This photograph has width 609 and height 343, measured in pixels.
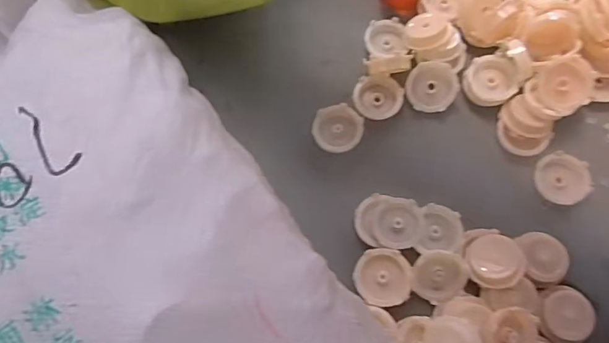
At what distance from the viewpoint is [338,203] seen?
0.506m

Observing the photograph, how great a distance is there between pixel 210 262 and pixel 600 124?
492mm

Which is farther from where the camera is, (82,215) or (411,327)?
(411,327)

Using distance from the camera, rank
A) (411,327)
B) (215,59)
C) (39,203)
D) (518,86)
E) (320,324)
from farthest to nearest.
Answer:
1. (215,59)
2. (518,86)
3. (411,327)
4. (320,324)
5. (39,203)

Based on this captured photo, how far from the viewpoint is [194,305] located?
0.259m

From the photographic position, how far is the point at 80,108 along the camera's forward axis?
0.315 m

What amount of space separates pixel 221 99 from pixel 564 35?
42.0 centimetres

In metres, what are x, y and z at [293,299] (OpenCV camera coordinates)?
(-0.007, 0.088, 0.306)

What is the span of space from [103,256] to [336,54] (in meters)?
0.425

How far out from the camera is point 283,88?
597 mm

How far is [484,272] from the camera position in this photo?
45.2 cm

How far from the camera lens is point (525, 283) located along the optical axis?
0.458 metres

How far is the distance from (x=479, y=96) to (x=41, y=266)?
0.475 m

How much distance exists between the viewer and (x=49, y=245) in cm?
25.5

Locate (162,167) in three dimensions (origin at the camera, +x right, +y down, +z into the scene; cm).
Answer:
(-9.9, -0.3, 31.1)

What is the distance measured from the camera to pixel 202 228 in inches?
11.65

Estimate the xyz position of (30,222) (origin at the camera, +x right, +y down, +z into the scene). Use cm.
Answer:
(-16.1, 3.0, 26.1)

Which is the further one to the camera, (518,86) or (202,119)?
(518,86)

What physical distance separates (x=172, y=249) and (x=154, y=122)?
0.106 meters

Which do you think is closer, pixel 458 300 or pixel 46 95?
pixel 46 95

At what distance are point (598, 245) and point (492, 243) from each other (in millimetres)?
129

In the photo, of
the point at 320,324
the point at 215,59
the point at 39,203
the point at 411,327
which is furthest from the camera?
the point at 215,59

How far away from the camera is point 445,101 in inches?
20.97
